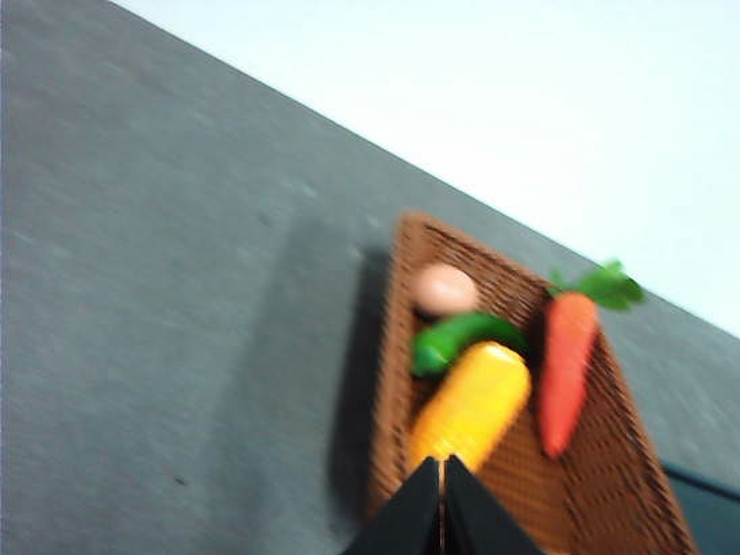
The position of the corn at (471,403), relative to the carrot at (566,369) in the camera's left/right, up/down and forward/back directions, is 2.9 inches to the left, 0.4 inches down and 4.3 inches back.
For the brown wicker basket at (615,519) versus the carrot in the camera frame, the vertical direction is down.
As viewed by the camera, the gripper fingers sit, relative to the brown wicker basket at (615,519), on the left.
